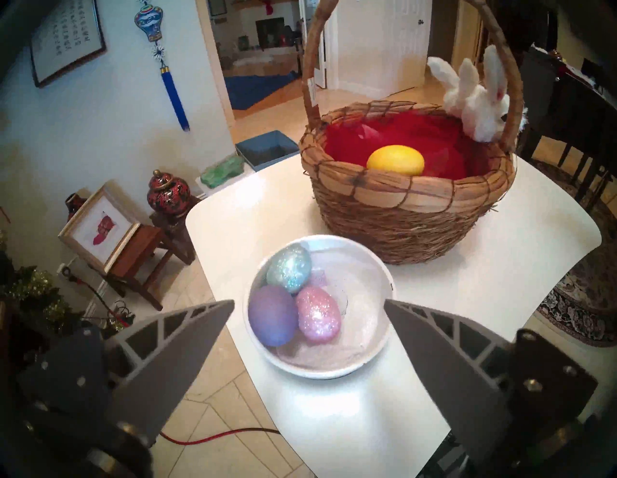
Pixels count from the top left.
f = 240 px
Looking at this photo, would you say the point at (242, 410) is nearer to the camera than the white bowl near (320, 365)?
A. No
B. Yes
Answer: A.
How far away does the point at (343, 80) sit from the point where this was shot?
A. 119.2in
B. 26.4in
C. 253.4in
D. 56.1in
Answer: A.
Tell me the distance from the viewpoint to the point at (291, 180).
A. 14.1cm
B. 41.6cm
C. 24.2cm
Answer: B.
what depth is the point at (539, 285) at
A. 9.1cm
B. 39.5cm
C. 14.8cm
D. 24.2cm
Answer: D.
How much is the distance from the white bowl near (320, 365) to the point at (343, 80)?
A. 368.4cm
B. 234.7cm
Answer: A.
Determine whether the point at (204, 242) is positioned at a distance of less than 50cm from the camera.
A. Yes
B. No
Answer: A.
